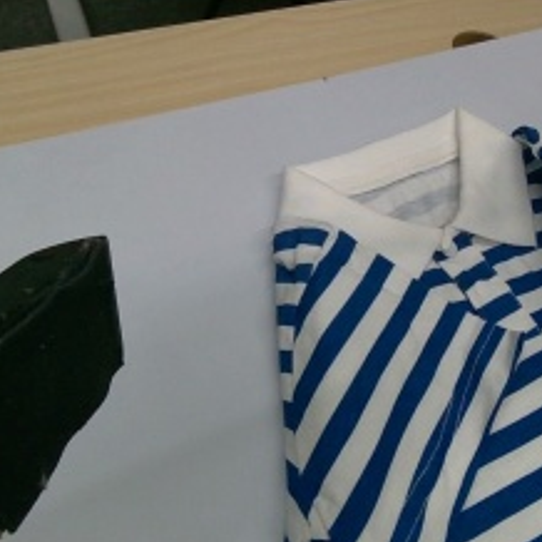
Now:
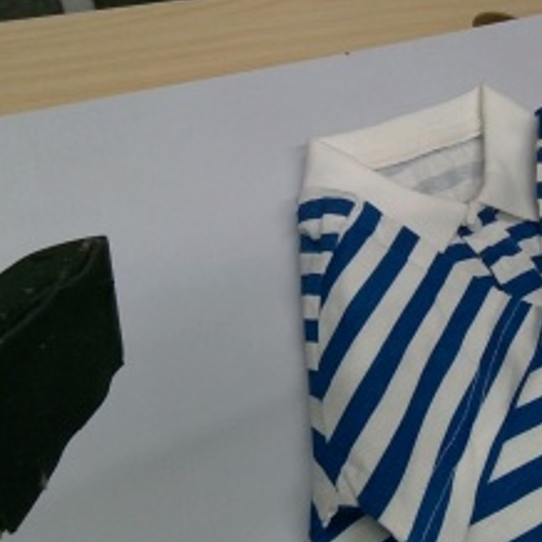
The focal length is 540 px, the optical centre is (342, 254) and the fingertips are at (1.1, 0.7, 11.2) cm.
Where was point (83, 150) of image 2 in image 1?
[64, 183]
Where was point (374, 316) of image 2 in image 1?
[347, 347]
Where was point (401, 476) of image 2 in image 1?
[372, 508]
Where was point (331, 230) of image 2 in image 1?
[305, 261]
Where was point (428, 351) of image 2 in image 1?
[401, 381]
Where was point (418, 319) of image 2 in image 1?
[392, 348]
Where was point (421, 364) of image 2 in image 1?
[394, 394]
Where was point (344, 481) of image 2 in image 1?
[316, 514]
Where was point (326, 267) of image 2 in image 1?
[301, 298]
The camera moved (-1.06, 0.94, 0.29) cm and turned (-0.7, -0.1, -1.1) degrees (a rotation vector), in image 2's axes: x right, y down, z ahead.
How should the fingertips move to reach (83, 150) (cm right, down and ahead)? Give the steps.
In image 1: (64, 183)
Lens distortion: small
Corrected for the turn = (64, 183) rotated by (0.7, 0.1, 1.1) degrees = (66, 171)
Parallax in y = 171 − 150 = 21 px
Pixels from centre = 171 − 254 = -83 px
Depth = (focal length × move down − pixels from centre × move ahead) / parallax = (540 × 0.94 − (-83) × 0.29) / 21 = (507.6 − (-24.07)) / 21 = 531.67 / 21 = 25.3 cm
Right of the camera = (x − centre x) × depth / focal length = (83 − 342) × 25.3 / 540 = -12.1 cm
Down from the camera = (y − centre y) × depth / focal length = (150 − 254) × 25.3 / 540 = -4.9 cm
Offset = (right, down, depth) − fingertips = (-12.1, -4.9, 25.3) − (1.1, 0.7, 11.2) = (-13.2, -5.6, 14.1) cm
Would the fingertips close on that exact spot? no
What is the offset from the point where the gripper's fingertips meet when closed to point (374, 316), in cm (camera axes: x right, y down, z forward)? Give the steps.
In image 1: (347, 347)
Lens distortion: small
Corrected for the turn = (347, 347) rotated by (0.7, 0.1, 1.1) degrees = (346, 340)
Parallax in x = 346 − 374 = -28 px
Pixels from centre = 346 − 342 = 4 px
Depth = (focal length × move right − pixels from centre × move ahead) / parallax = (540 × (-1.06) − 4 × 0.29) / (-28) = (-572.4 − 1.16) / (-28) = -573.56 / (-28) = 20.5 cm
Right of the camera = (x − centre x) × depth / focal length = (374 − 342) × 20.5 / 540 = 1.2 cm
Down from the camera = (y − centre y) × depth / focal length = (316 − 254) × 20.5 / 540 = 2.4 cm
Offset = (right, down, depth) − fingertips = (1.2, 2.4, 20.5) − (1.1, 0.7, 11.2) = (0.1, 1.7, 9.3) cm
Would the fingertips close on that exact spot? no
